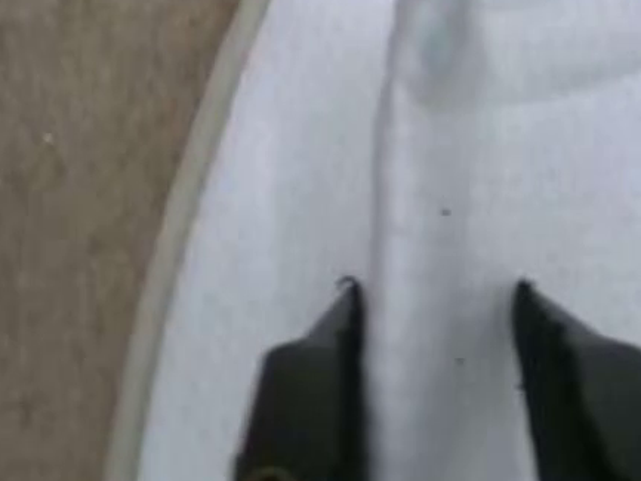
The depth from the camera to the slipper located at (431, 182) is 14 cm.
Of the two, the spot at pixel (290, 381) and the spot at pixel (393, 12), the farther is the spot at pixel (393, 12).
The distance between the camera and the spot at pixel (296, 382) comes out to 10 cm.
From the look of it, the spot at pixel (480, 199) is 14 cm from the camera.
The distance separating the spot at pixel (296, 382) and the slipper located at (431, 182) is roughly 5 cm.
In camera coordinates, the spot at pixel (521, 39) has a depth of 14 cm.
